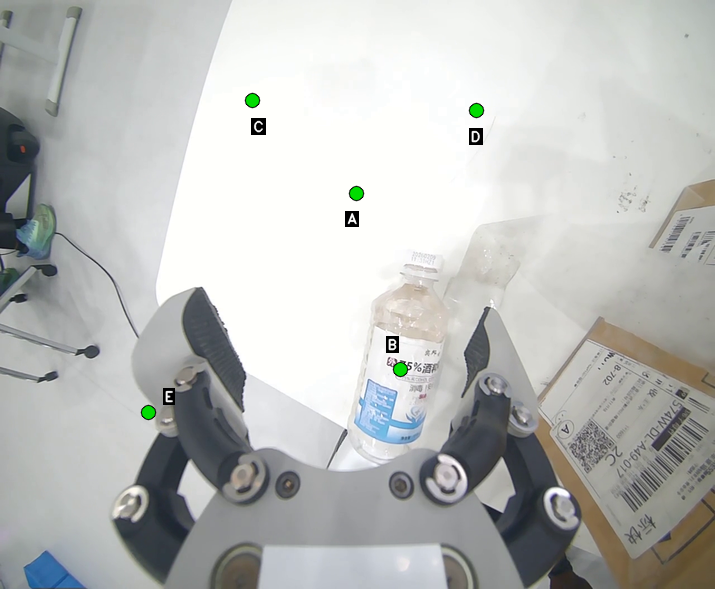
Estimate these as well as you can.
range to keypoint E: 1245 mm
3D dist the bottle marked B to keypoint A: 161 mm
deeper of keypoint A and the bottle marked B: keypoint A
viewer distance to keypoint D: 211 mm
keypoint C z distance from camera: 254 mm
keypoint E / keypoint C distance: 1525 mm
